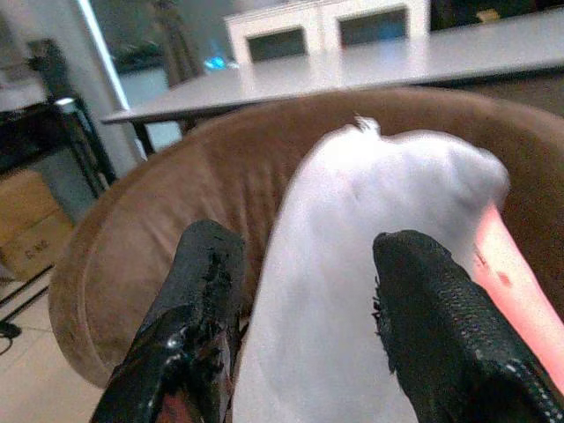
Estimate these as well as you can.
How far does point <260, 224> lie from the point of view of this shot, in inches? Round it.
The depth is 26 in.

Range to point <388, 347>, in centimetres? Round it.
The depth is 9 cm.

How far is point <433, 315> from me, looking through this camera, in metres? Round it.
Point <433, 315> sits about 0.07 m away.

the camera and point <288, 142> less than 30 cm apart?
no

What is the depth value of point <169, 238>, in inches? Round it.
It's about 24 in away.

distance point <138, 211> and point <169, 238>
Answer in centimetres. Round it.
The distance is about 7 cm.

